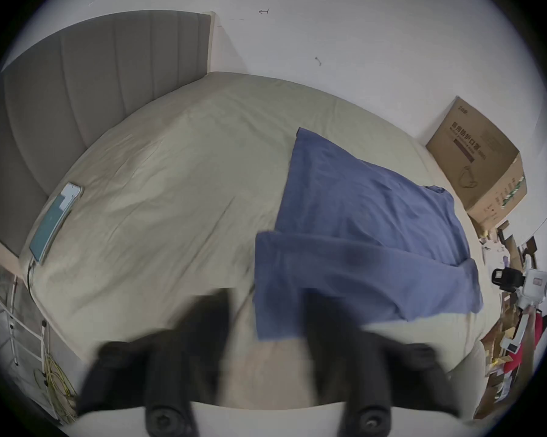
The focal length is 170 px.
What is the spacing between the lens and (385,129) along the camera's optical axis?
2.128ft

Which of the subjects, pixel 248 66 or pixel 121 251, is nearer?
pixel 121 251

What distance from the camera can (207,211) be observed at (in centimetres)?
21.8

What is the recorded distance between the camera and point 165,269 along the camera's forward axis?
165 mm

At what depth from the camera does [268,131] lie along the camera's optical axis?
35.9 cm

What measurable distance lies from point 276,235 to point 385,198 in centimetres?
25.8

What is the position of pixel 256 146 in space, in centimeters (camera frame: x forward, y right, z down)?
(31.8, -3.4, -14.1)

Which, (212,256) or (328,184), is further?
(328,184)

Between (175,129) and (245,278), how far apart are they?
1.152 feet

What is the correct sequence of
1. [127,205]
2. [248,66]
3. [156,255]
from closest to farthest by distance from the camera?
[156,255], [127,205], [248,66]

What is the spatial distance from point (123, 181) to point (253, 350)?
0.311m

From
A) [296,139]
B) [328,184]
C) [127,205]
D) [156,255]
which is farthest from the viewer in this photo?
[296,139]

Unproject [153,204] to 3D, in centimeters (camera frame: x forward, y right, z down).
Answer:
(20.5, -16.8, -2.0)

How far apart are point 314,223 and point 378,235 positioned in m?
0.120

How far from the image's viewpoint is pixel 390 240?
25.5 centimetres

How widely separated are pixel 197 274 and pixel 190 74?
85.8 centimetres

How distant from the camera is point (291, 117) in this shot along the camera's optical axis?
0.431 metres

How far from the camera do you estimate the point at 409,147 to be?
0.619 m

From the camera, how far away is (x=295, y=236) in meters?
0.213

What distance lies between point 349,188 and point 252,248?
0.213 metres

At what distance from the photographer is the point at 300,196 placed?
264 mm

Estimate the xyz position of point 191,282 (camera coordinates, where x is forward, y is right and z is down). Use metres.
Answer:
(0.165, -0.088, 0.070)
